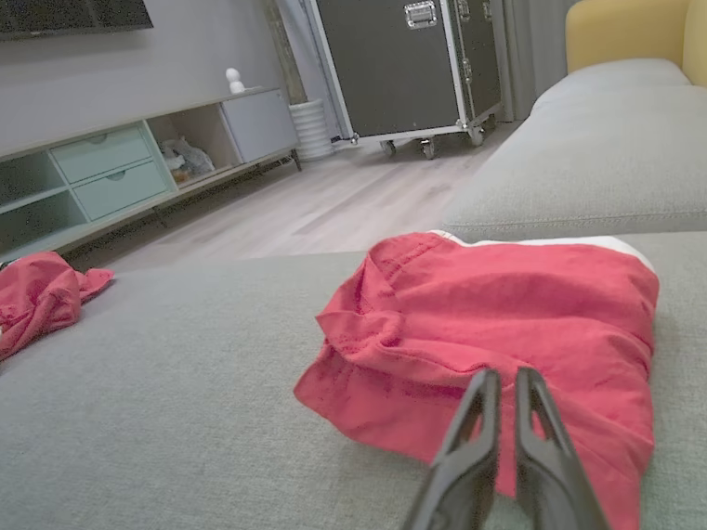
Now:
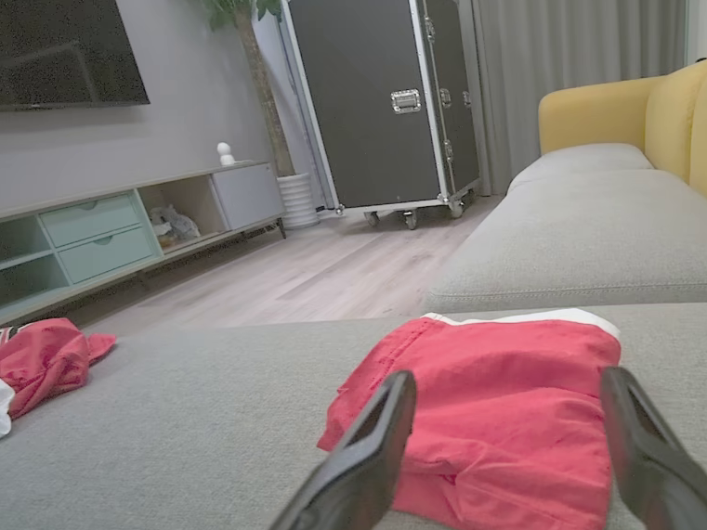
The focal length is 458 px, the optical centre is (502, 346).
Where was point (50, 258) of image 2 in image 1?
[65, 195]
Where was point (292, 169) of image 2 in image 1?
[304, 95]
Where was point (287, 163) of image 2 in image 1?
[299, 89]
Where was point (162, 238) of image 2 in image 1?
[175, 172]
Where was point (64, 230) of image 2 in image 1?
[76, 166]
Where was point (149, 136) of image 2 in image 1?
[155, 64]
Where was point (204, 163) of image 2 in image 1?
[213, 91]
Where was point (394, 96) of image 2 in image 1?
[408, 10]
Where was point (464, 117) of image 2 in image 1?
[485, 32]
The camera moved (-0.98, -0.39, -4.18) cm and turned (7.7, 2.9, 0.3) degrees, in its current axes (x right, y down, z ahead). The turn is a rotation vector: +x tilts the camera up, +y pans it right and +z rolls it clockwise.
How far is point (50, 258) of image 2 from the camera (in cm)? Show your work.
Match in image 1: (65, 195)
Lens distortion: too large to triangulate
Depth ≈ 173.6 cm
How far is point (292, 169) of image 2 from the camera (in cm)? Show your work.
Match in image 1: (304, 95)
Lens distortion: small
Without the rotation = (304, 95) rotated by (-7.7, -2.9, -0.3) degrees = (288, 166)
Disparity in x = 288 - 292 = -4 px, too small to triangulate
Depth ≈ 329.4 cm
